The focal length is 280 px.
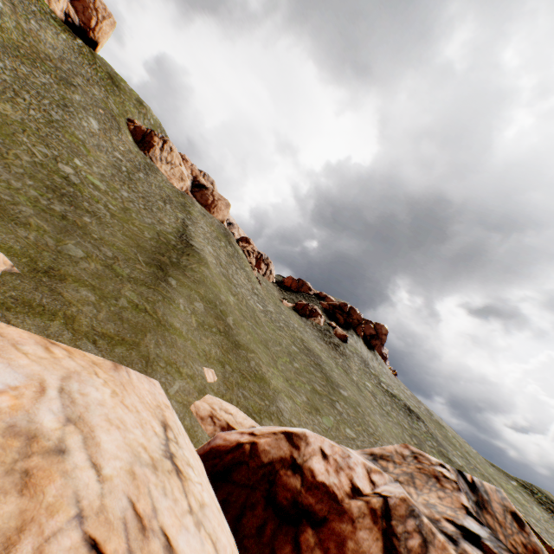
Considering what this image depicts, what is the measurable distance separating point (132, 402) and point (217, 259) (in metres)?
32.3

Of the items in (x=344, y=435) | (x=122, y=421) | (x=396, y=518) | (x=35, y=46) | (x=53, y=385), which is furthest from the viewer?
(x=35, y=46)

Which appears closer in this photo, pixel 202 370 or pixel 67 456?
pixel 67 456

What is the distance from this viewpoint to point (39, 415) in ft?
9.11

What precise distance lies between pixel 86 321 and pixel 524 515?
181 feet

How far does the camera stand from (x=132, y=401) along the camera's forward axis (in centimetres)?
436

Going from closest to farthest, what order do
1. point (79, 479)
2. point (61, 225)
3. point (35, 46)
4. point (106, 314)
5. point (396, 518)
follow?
point (79, 479)
point (396, 518)
point (106, 314)
point (61, 225)
point (35, 46)

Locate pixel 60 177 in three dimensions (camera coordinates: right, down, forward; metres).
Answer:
(-17.49, -8.06, 22.34)

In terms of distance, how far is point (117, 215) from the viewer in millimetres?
24594

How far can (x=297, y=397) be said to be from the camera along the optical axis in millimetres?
21703

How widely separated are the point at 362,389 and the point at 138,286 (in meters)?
32.7

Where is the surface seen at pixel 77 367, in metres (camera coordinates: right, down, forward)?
(-2.87, 1.30, 3.98)

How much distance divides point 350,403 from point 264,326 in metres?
11.8

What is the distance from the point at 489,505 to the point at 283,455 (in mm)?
9653

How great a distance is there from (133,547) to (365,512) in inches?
299

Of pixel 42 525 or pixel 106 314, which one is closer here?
pixel 42 525

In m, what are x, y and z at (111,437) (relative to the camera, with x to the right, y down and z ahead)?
(-1.91, 1.85, 3.20)

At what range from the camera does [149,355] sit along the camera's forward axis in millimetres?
12828

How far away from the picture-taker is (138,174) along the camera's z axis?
38938 millimetres

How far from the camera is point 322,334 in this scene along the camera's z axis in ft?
160

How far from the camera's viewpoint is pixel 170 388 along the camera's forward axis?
485 inches

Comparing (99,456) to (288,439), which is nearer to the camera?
(99,456)

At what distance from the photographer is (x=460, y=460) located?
130 feet
